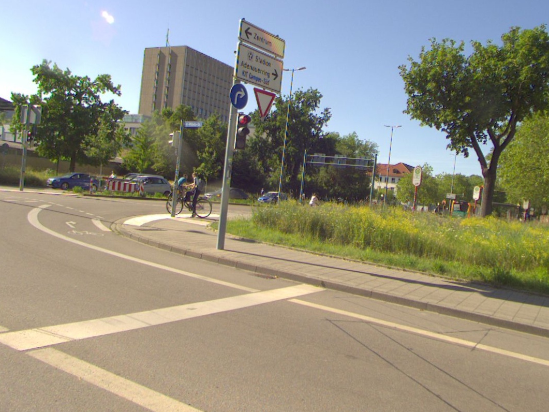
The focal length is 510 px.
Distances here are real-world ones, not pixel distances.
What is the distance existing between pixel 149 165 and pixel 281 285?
57254mm

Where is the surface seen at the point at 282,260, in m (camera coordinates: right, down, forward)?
(0.17, 1.19, 11.59)

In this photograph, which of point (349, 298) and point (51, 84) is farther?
point (51, 84)

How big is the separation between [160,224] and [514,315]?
1149cm

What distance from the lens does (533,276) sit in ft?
37.0

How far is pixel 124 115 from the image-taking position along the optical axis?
5527 centimetres

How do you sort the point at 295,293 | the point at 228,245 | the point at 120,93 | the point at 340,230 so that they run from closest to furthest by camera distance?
the point at 295,293, the point at 228,245, the point at 340,230, the point at 120,93

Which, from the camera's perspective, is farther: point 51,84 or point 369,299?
point 51,84

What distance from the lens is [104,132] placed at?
4593cm

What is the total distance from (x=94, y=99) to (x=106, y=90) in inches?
61.8

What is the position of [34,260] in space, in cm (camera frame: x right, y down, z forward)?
(-406, 89, 871)

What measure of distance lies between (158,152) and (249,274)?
6317 cm

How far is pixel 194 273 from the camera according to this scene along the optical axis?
31.2ft

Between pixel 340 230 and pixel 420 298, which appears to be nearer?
pixel 420 298

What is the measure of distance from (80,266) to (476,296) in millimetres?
7189

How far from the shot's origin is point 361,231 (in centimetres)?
1407

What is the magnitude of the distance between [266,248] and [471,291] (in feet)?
17.0

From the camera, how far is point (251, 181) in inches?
3121

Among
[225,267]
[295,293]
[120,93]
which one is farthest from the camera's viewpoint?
[120,93]

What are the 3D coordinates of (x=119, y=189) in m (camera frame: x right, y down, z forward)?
(-9.61, -0.98, 31.83)

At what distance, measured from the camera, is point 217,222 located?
61.9ft

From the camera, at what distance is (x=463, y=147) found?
25300 mm

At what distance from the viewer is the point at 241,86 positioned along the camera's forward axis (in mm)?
12039
